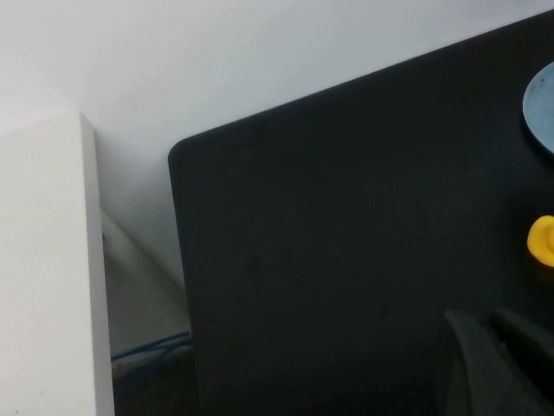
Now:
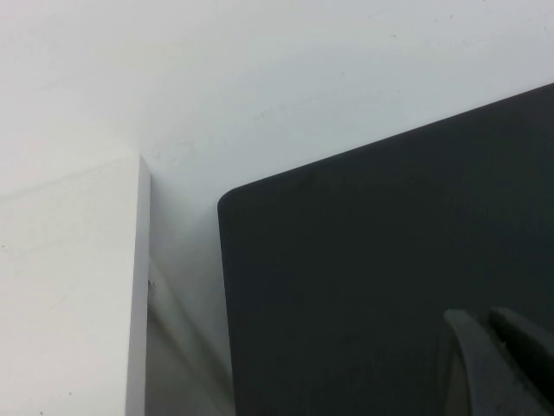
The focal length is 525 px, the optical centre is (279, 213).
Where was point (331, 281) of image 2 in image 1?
[285, 249]
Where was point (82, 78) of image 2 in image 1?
[7, 39]
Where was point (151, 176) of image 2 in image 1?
[95, 130]
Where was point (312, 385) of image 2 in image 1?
[270, 357]
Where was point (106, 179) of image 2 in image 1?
[46, 142]
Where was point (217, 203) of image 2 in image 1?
[168, 155]
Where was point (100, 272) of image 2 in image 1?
[54, 257]
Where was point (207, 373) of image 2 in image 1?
[168, 301]
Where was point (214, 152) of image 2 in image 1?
[160, 106]
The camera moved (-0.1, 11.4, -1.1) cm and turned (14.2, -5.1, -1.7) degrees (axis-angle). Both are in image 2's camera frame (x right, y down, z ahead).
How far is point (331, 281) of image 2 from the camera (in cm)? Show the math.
In image 1: (285, 249)
Lens distortion: small
Without the rotation = (285, 249) rotated by (-14.2, 5.1, 1.7) degrees = (330, 386)
Disparity in y = 386 - 281 = 105 px
Pixels from centre = 386 - 213 = 173 px
Depth = (focal length * move down - pixels from centre * move ahead) / disparity = (525 * 11.4 - 173 * (-1.1)) / 105 = (5985 - (-190.3)) / 105 = 6175.3 / 105 = 58.8 cm
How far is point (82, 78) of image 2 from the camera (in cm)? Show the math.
In image 1: (7, 39)
Lens distortion: small
Without the rotation = (7, 39) rotated by (-14.2, 5.1, 1.7) degrees = (78, 172)
Disparity in y = 172 - 78 = 94 px
Pixels from centre = 172 - 213 = -41 px
Depth = (focal length * move down - pixels from centre * move ahead) / disparity = (525 * 11.4 - (-41) * (-1.1)) / 94 = (5985 - 45.1) / 94 = 5939.9 / 94 = 63.2 cm
